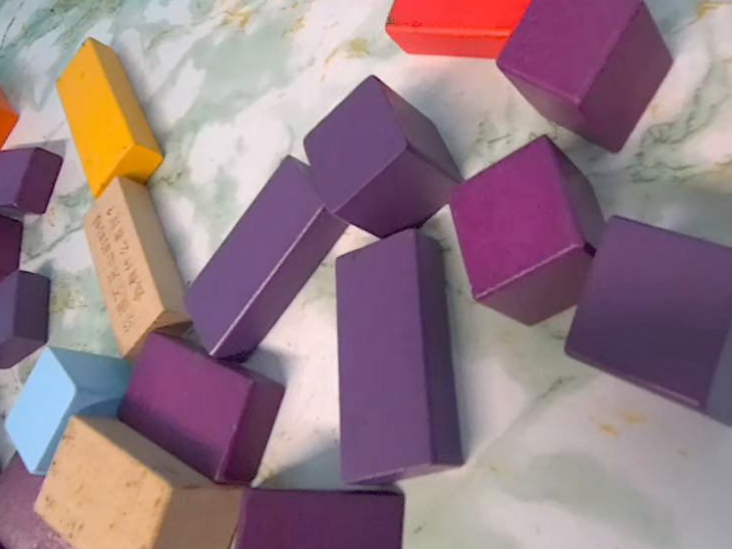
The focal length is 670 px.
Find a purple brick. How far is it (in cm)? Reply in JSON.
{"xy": [396, 331], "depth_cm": 17.9}
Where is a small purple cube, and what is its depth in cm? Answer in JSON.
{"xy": [376, 147], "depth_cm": 18.3}
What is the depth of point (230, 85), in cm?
27.6
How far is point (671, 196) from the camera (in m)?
0.168
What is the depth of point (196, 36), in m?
0.300
